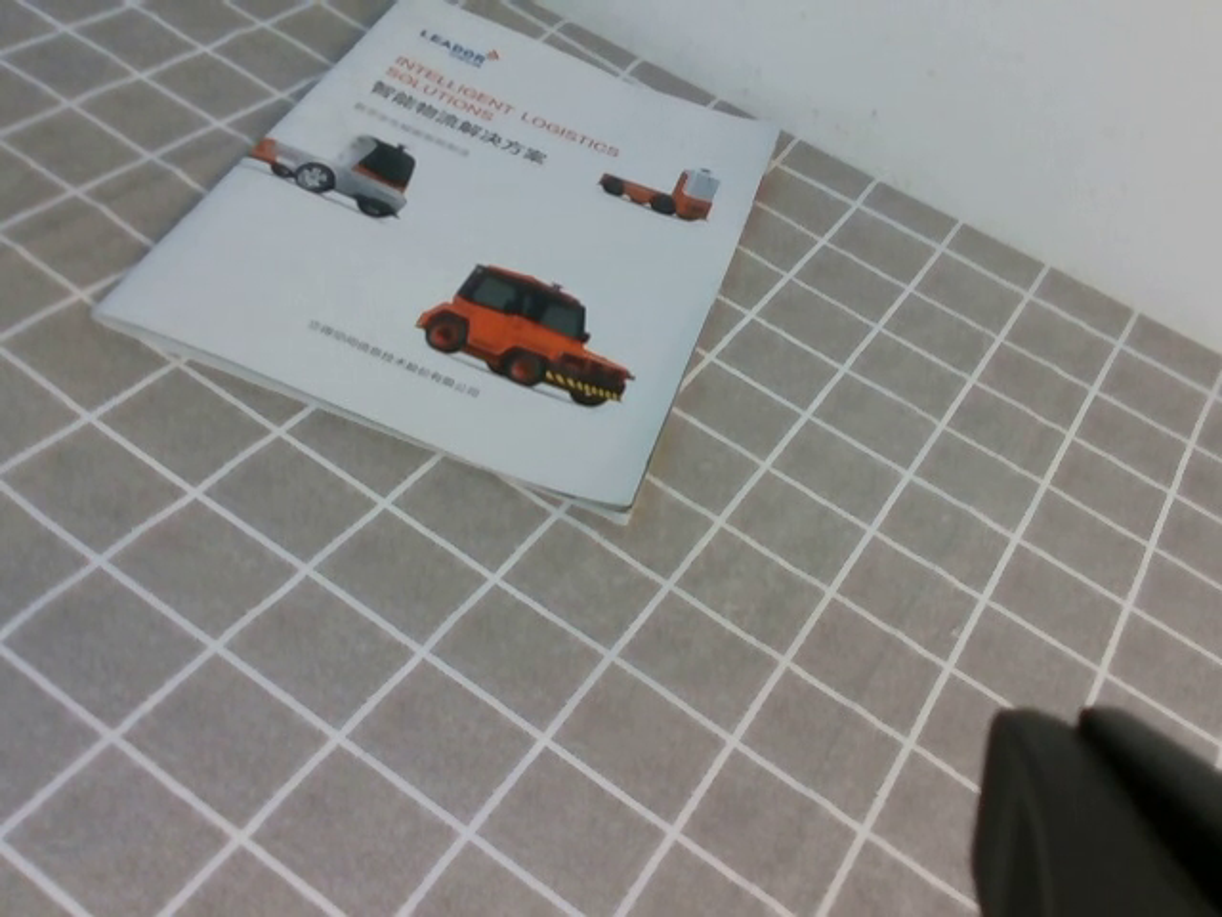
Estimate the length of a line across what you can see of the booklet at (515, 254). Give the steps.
True span ≈ 21.1 cm
Edges: (248, 153), (701, 325)
Apparent span = sqrt((701 - 248)^2 + (325 - 153)^2) = 485 px
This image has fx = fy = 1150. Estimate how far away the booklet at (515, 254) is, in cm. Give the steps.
Depth = focal length * true span / apparent span = 1150 * 21.1 / 485 = 50.0 cm
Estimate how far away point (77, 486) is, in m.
0.381
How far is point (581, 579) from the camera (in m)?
0.401
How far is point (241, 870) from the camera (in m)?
0.314
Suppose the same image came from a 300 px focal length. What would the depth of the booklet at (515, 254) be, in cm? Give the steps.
Depth = focal length * true span / apparent span = 300 * 21.1 / 485 = 13.1 cm
